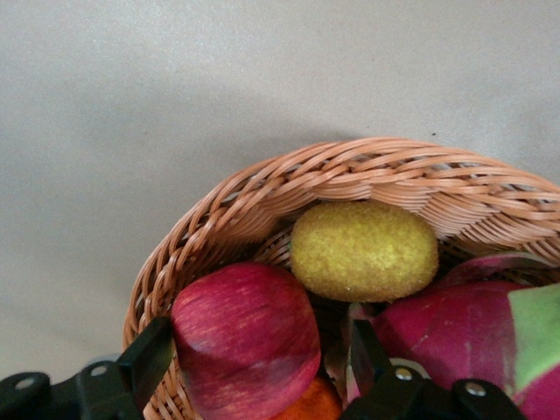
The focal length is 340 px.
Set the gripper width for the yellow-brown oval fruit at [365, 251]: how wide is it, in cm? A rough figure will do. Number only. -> 4
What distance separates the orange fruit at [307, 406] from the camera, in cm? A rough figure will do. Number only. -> 17
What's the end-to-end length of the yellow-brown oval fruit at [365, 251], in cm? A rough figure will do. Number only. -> 6
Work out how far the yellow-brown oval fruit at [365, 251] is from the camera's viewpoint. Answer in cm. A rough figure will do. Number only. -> 14
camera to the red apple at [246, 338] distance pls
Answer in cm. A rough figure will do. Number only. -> 14
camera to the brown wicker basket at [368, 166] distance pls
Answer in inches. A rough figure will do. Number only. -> 5
